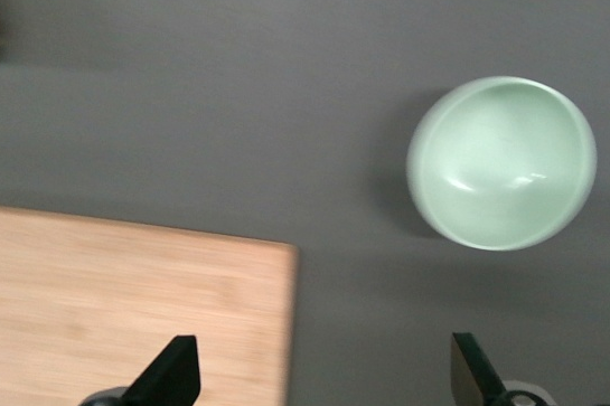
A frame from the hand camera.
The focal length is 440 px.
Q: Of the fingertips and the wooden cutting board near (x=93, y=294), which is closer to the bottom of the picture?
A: the fingertips
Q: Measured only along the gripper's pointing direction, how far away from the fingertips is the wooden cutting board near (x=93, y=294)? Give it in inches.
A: 10.1 inches
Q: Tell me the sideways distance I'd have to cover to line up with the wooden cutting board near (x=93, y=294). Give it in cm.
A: left: 24.7 centimetres
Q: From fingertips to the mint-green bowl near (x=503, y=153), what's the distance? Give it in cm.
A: 26.8 centimetres
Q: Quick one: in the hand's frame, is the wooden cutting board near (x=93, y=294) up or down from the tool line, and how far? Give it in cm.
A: down: 5.5 centimetres
